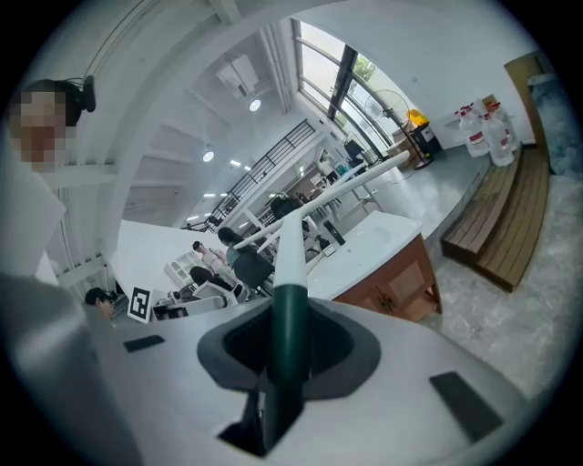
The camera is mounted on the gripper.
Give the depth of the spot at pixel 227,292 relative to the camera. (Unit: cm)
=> 144.3
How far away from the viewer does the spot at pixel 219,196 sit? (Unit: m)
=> 6.114
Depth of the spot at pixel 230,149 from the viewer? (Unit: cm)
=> 503.7
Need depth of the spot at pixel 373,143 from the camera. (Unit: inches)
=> 138.9
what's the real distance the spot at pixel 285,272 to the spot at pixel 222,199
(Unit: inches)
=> 281.1
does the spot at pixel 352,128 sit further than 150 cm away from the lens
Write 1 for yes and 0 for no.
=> 1
